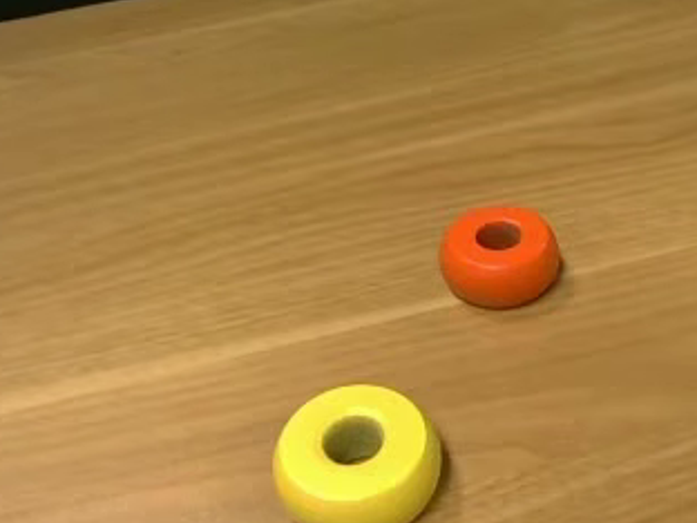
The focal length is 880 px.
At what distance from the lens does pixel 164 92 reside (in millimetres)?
481

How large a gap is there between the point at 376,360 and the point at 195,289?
0.281ft

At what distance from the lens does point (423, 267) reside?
0.337m

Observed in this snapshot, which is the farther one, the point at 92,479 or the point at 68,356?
the point at 68,356

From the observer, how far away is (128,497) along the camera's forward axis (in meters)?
0.271

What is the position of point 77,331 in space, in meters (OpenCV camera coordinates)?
(-0.101, 0.027, 0.337)

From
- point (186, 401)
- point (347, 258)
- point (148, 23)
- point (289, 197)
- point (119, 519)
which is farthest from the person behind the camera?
point (148, 23)

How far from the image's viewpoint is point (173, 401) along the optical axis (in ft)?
0.987

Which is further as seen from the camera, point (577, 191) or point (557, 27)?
point (557, 27)

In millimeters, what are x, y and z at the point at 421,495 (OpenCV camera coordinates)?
(20, 65, 241)

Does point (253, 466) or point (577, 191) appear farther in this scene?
point (577, 191)

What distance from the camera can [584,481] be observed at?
249 millimetres

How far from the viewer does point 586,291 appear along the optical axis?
1.027 ft

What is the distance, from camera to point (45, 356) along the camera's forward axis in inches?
12.92

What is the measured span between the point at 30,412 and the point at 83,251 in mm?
89

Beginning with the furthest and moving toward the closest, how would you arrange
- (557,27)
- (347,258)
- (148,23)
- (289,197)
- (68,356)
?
1. (148,23)
2. (557,27)
3. (289,197)
4. (347,258)
5. (68,356)

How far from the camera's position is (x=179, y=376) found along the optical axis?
0.309 meters

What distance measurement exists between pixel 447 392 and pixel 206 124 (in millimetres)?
221

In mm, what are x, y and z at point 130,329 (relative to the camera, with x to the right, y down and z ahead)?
(-80, 26, 333)

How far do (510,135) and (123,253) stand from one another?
17.8 cm

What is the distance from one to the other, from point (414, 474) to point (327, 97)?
260mm

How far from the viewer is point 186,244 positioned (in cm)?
37.0

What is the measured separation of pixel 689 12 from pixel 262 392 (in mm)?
338
